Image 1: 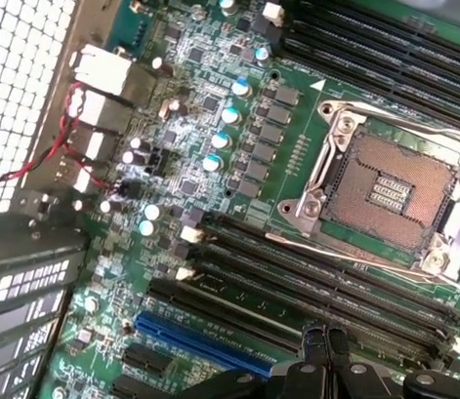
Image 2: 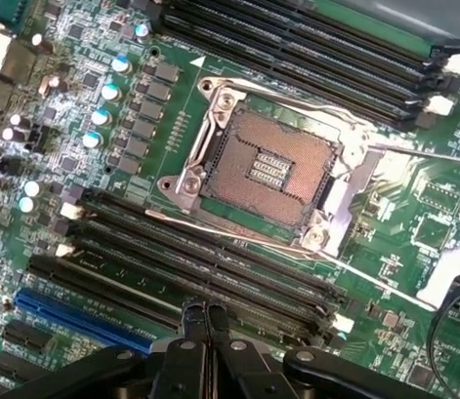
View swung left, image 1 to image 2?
No.

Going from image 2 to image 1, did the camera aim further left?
Yes.

